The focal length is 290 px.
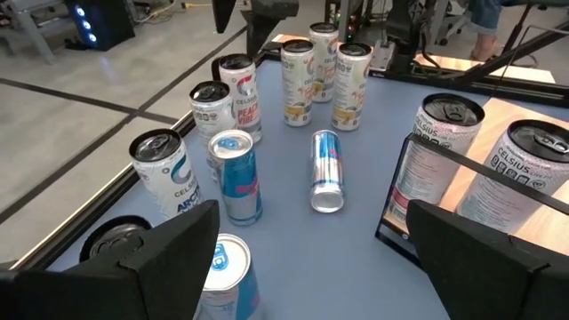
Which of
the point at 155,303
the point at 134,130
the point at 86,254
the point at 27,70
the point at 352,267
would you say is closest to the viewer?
the point at 155,303

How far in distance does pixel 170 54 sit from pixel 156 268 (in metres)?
3.130

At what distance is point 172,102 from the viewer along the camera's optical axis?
7.067 ft

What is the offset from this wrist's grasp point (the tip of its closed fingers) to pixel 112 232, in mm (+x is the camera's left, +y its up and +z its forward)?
(148, -35, 115)

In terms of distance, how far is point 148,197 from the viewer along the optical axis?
452 millimetres

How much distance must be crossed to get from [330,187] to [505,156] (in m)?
0.205

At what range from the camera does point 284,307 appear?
328 mm

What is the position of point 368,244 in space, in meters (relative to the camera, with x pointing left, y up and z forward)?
(-0.109, -0.109, 0.387)

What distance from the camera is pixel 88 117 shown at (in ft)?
6.678

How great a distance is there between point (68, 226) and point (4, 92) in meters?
2.824

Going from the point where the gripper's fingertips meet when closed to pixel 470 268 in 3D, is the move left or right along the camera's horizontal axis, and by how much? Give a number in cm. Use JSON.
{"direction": "right", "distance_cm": 3.8}

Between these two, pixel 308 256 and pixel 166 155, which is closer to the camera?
pixel 166 155

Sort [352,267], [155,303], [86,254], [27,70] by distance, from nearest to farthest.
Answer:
1. [155,303]
2. [86,254]
3. [352,267]
4. [27,70]

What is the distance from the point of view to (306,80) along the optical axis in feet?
1.632

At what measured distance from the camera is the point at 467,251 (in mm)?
76

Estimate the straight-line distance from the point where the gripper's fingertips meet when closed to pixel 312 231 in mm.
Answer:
301

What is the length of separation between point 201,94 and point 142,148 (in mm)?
115

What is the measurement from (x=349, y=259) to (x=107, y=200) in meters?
0.366

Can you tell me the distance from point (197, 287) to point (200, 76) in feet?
8.533

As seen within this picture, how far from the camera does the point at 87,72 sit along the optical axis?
2.528 metres

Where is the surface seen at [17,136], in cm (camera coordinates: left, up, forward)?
(178.9, 17.6, 188.6)

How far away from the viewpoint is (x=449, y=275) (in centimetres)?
8.3

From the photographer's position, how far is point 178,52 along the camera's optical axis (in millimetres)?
2819

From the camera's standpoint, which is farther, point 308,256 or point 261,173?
point 261,173

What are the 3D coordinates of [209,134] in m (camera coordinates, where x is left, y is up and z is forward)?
(0.106, 0.039, 0.391)

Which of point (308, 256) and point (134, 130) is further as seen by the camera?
point (134, 130)

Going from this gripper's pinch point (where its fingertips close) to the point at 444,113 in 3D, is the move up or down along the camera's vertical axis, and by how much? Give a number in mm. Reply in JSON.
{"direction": "up", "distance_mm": 64}
